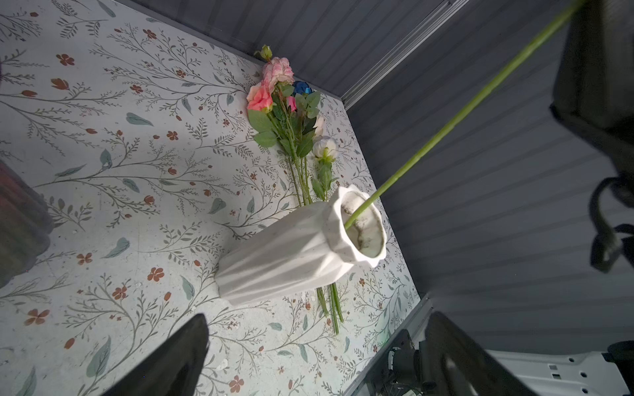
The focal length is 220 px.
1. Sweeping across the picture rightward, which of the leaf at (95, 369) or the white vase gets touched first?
the leaf
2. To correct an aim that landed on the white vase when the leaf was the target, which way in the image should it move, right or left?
left
